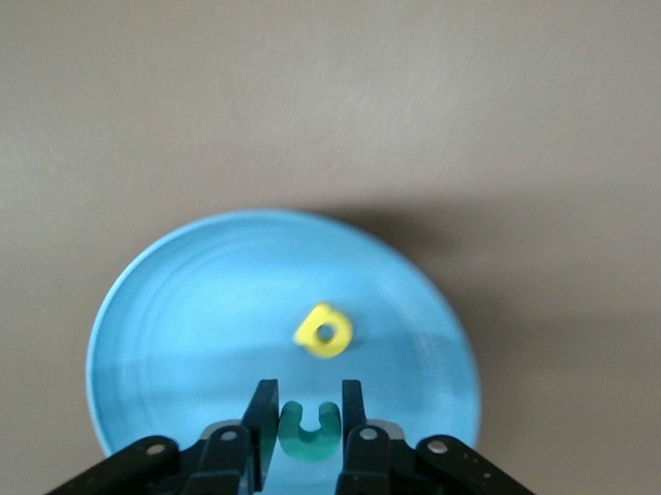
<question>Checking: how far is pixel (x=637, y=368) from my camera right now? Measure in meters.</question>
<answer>0.196 m</answer>
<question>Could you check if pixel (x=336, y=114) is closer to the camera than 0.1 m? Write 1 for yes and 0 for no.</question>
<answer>0</answer>
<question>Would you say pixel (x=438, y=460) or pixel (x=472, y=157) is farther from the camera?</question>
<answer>Pixel (x=472, y=157)</answer>
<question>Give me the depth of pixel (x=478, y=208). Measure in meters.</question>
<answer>0.188 m</answer>
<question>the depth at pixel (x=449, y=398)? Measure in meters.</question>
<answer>0.190 m</answer>
